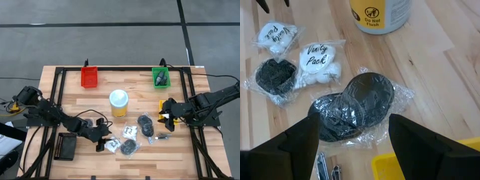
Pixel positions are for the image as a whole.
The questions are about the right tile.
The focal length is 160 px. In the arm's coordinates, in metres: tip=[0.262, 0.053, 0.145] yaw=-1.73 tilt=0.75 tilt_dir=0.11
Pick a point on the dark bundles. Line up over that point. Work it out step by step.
Dark bundles: pixel (353, 108)
Spot straight below the gripper: (370, 137)
Offset right in the picture ≈ -0.022 m
Offset up in the picture ≈ 0.041 m
Picture right, in the arm's axes = (cos(yaw), sin(yaw)) = (cos(-1.73), sin(-1.73)) = (-0.159, -0.987)
Picture up, in the arm's axes = (-sin(yaw), cos(yaw)) = (0.987, -0.159)
Move = offset right * picture right + offset up * picture up = -0.022 * (-0.159, -0.987) + 0.041 * (0.987, -0.159) = (0.044, 0.015) m
Target = tip + move = (0.262, 0.053) + (0.044, 0.015) = (0.306, 0.068) m
Length of the move = sqrt(0.044^2 + 0.015^2) = 0.046 m
Lined up before the move (within 0.02 m)? 0.046 >= 0.02, so no
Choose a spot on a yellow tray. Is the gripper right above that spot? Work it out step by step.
Yellow tray: pixel (388, 168)
Spot straight below the gripper: (370, 137)
Offset right in the picture ≈ 0.022 m
Offset up in the picture ≈ -0.043 m
Picture right, in the arm's axes = (cos(yaw), sin(yaw)) = (cos(-1.73), sin(-1.73)) = (-0.159, -0.987)
Picture up, in the arm's axes = (-sin(yaw), cos(yaw)) = (0.987, -0.159)
Move = offset right * picture right + offset up * picture up = 0.022 * (-0.159, -0.987) + (-0.043) * (0.987, -0.159) = (-0.046, -0.015) m
Target = tip + move = (0.262, 0.053) + (-0.046, -0.015) = (0.216, 0.038) m
Length of the move = sqrt((-0.046)^2 + (-0.015)^2) = 0.048 m
Lined up (within 0.02 m)? 0.048 >= 0.02, so no
